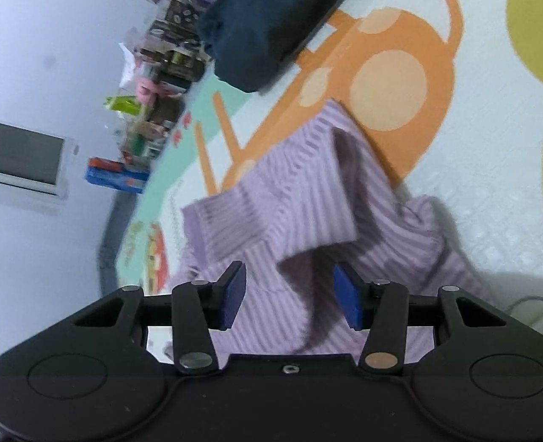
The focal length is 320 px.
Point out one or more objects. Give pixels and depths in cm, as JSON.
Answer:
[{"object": "folded dark navy garment", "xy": [276, 10], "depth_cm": 30.1}]

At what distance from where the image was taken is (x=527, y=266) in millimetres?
131

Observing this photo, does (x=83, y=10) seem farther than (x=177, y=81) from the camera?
Yes

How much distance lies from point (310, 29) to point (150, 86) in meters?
0.463

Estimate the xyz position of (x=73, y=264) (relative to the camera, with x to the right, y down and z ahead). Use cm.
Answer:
(-131.3, 30.6, 178.1)

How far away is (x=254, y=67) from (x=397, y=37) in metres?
0.184

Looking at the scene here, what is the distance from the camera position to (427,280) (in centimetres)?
16.8

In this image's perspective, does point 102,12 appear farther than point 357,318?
Yes

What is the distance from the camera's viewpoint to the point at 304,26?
0.312m

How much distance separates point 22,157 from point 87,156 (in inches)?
18.45

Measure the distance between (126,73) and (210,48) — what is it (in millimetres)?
375

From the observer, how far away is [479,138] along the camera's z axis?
0.162 m

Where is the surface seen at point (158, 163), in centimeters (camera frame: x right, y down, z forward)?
(-26.6, -13.1, 69.8)

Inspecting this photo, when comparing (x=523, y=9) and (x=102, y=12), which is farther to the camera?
(x=102, y=12)

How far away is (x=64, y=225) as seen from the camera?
1733mm

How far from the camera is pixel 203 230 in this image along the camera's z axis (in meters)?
0.312

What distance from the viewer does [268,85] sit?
38.4cm

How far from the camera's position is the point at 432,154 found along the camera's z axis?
189 mm
